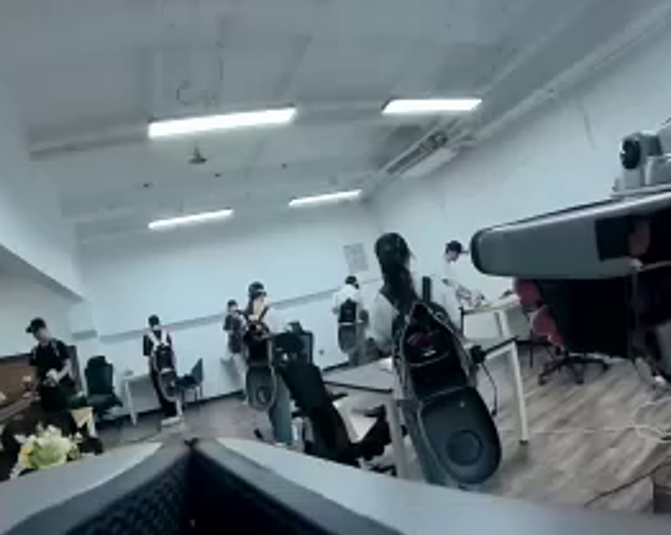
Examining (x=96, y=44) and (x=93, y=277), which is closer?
(x=96, y=44)

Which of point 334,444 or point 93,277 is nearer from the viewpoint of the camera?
point 334,444

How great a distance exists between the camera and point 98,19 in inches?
85.84

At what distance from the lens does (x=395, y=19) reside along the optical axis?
11.937 feet

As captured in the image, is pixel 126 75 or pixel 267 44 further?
pixel 267 44

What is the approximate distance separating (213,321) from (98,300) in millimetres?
1834

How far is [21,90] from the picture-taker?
238.8 cm

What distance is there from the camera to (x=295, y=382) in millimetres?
2353

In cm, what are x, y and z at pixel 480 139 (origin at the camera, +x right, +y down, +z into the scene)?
(209.9, -174.3, 560.9)

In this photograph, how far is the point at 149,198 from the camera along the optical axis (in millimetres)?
5218

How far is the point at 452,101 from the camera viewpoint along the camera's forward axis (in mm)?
4144

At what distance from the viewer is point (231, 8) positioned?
2733 millimetres

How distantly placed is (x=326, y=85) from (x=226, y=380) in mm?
4408

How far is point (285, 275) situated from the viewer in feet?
20.894

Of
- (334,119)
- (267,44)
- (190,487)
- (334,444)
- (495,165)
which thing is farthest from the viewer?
(495,165)

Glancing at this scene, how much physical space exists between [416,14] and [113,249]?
16.592 feet

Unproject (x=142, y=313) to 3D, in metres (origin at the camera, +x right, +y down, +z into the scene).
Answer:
(-2.837, 0.731, 5.275)

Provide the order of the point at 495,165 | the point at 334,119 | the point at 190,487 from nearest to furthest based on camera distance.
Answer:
1. the point at 190,487
2. the point at 334,119
3. the point at 495,165

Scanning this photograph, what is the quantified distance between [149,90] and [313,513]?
159.40 inches

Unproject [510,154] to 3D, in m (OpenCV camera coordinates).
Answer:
(2.481, -1.494, 5.512)

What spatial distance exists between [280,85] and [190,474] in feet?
14.843

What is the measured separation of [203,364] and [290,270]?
2.085 m

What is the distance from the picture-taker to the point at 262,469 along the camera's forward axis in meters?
0.091
